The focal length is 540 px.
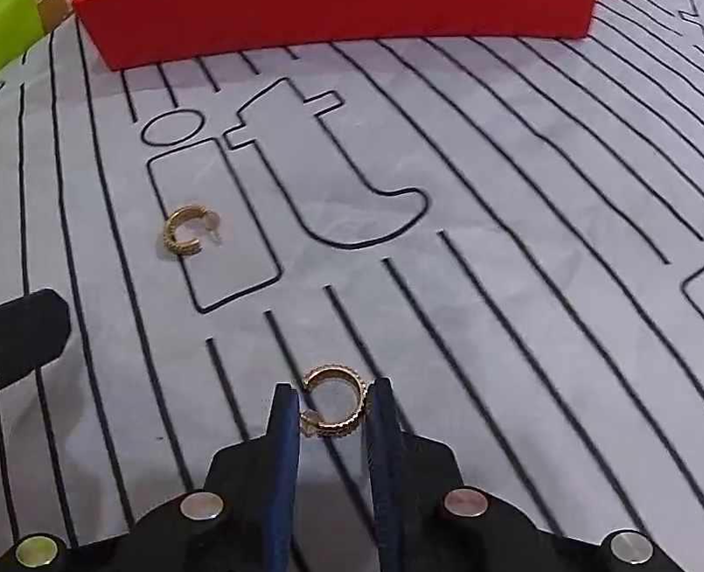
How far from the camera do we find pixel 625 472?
116mm

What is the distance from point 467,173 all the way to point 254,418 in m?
0.10

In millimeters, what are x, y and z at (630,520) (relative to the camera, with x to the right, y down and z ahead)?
(67, 57, 109)

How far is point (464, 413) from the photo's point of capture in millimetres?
131

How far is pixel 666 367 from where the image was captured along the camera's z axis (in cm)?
12.9

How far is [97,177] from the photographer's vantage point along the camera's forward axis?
192mm

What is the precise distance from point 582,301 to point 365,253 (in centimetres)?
6.5

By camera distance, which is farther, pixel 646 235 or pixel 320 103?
pixel 320 103

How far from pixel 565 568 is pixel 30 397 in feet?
0.49

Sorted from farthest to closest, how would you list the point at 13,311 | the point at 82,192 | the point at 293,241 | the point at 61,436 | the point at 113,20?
the point at 113,20 → the point at 82,192 → the point at 293,241 → the point at 61,436 → the point at 13,311

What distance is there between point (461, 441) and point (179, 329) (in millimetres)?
84

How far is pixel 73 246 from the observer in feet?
0.57

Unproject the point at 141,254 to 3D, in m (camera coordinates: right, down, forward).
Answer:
(-0.069, -0.010, 0.169)

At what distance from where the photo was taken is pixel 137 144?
20.0 centimetres

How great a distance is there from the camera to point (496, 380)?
5.29 inches

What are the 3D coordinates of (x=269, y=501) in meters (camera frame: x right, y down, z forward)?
(-0.012, 0.033, 0.078)

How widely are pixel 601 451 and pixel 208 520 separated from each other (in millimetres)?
96

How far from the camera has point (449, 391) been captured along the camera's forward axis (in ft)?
0.44

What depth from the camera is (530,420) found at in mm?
127

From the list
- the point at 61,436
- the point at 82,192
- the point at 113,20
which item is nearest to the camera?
the point at 61,436

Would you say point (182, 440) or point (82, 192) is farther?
point (82, 192)

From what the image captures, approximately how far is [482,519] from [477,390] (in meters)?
0.06

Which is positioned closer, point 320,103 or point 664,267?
point 664,267
